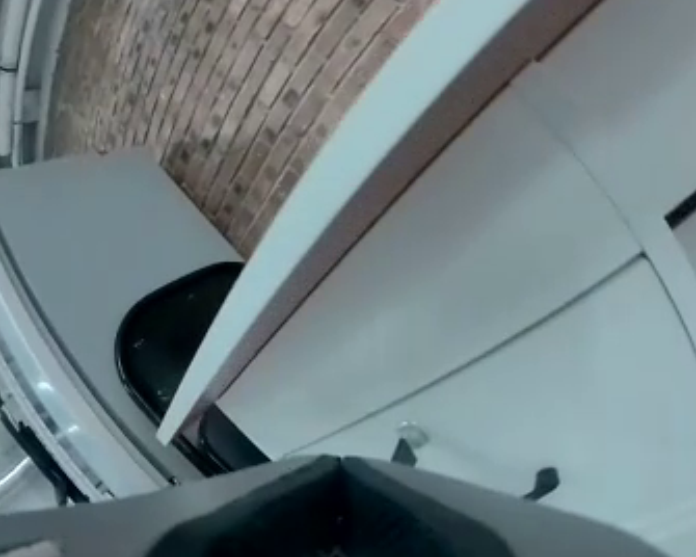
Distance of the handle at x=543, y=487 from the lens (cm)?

~14.1cm.

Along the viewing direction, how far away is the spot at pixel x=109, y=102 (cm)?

~97.8cm.

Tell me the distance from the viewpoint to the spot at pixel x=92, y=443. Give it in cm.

~44.2cm.

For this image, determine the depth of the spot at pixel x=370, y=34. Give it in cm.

~58.0cm.

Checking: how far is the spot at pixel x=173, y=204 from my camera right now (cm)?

~79.8cm.

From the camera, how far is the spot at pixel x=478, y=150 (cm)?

~10.7cm.

